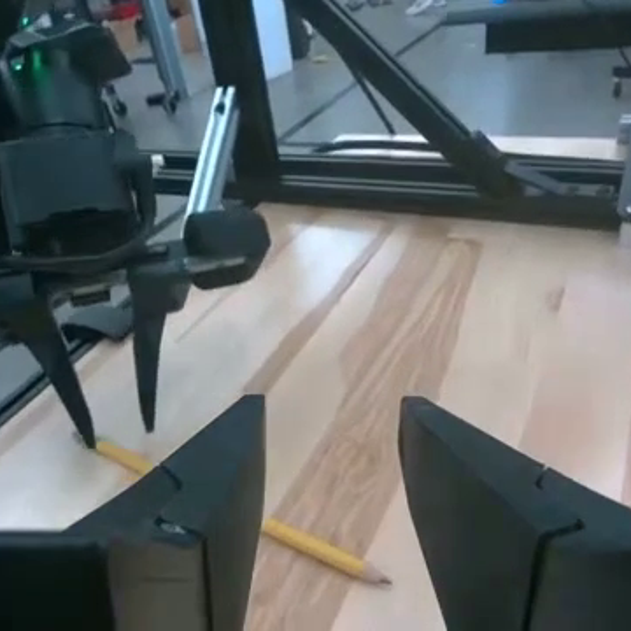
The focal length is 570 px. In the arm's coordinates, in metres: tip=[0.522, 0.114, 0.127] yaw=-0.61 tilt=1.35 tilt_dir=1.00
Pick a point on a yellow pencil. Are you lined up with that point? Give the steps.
Yellow pencil: at (288, 535)
Where the gripper would land if lowered straight down: below the image
Error right in the image ≈ -0.025 m
Error up in the image ≈ 0.070 m
Image right, in the arm's axes = (cos(yaw), sin(yaw)) = (cos(-0.61), sin(-0.61)) = (0.820, -0.573)
Image up, in the arm's axes = (-sin(yaw), cos(yaw)) = (0.573, 0.820)
Move = error right · image right + error up · image up = -0.025 · (0.820, -0.573) + 0.070 · (0.573, 0.820) = (0.020, 0.072) m
Goal = tip + move = (0.522, 0.114) + (0.020, 0.072) = (0.542, 0.186) m
Length of the move = √(0.020² + 0.072²) = 0.075 m
Lined up (within 0.02 m)? 0.075 ≥ 0.02, so no
